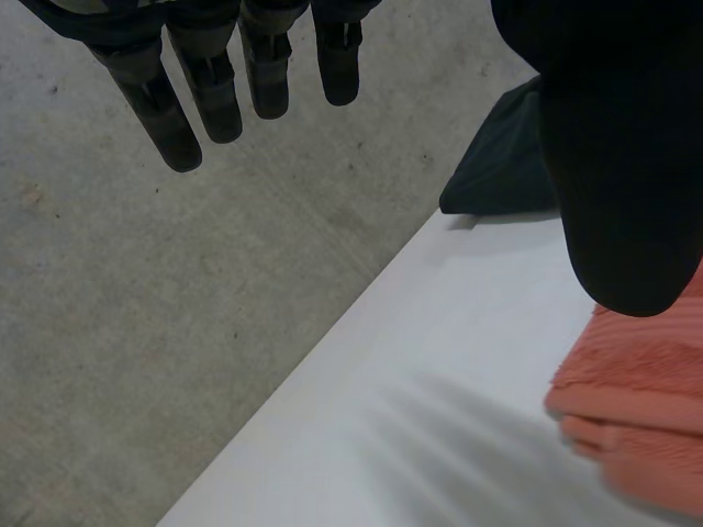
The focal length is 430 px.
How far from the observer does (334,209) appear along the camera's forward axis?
674 mm

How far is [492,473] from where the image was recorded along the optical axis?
0.252 meters

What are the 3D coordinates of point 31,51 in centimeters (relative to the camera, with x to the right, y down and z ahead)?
(-40.1, -27.0, 53.4)

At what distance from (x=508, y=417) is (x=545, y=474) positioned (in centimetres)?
5.0

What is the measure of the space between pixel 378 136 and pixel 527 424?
1.766 feet

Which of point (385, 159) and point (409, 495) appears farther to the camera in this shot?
point (385, 159)

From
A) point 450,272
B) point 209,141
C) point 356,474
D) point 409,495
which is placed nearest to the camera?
point 409,495

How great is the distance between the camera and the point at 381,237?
0.702 metres

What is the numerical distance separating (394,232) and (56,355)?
19.95 inches

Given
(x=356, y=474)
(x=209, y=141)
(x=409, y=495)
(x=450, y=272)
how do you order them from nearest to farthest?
(x=409, y=495) < (x=356, y=474) < (x=450, y=272) < (x=209, y=141)

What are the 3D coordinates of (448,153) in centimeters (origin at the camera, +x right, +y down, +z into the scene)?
(16.6, -19.7, 74.4)

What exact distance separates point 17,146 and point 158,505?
1.660ft

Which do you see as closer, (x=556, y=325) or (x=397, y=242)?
(x=556, y=325)

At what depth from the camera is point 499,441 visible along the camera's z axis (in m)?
0.267

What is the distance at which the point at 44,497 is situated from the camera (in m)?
0.545

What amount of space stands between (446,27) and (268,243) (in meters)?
0.486

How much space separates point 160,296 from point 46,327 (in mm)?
139

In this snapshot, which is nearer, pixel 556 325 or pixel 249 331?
pixel 556 325

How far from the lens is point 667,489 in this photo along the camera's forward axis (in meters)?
0.180

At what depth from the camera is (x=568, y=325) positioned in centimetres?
29.8

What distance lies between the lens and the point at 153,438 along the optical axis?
58.7cm

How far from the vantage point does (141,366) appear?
22.88 inches

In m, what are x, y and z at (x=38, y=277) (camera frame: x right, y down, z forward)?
(-0.396, 0.013, 0.539)
